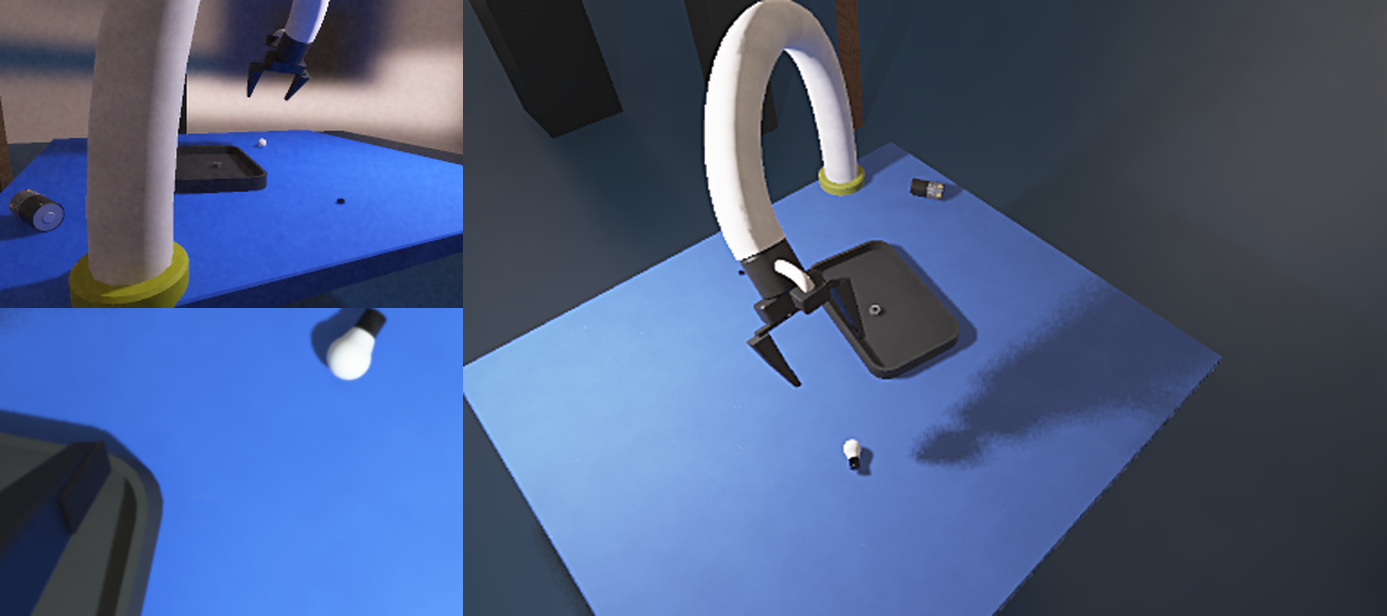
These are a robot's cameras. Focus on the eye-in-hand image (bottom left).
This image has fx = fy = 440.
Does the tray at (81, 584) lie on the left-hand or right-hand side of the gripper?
left
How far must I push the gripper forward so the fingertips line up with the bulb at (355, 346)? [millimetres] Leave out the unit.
124
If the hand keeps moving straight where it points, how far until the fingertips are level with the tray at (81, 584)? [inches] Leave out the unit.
2.7
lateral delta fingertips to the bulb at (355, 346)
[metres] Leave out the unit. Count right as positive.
0.033
